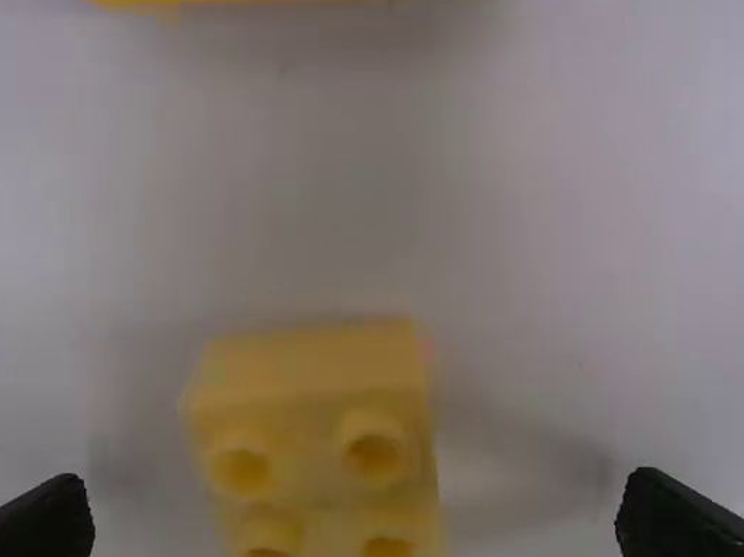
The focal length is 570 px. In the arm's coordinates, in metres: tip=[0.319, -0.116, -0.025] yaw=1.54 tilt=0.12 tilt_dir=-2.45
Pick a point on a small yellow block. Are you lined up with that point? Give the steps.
Small yellow block: at (320, 453)
Going straight down, the gripper lands at: (356, 504)
Offset right in the picture ~ -0.004 m
Offset up in the picture ~ 0.024 m
Picture right, in the arm's axes = (cos(yaw), sin(yaw)) = (cos(1.54), sin(1.54)) = (0.031, 1.000)
Picture up, in the arm's axes = (-sin(yaw), cos(yaw)) = (-1.000, 0.031)
Move = offset right * picture right + offset up * picture up = -0.004 * (0.031, 1.000) + 0.024 * (-1.000, 0.031) = (-0.024, -0.003) m
Target = tip + move = (0.319, -0.116) + (-0.024, -0.003) = (0.295, -0.119) m
Length of the move = sqrt((-0.024)**2 + (-0.003)**2) = 0.024 m
Lined up (within 0.02 m)? 0.024 >= 0.02, so no
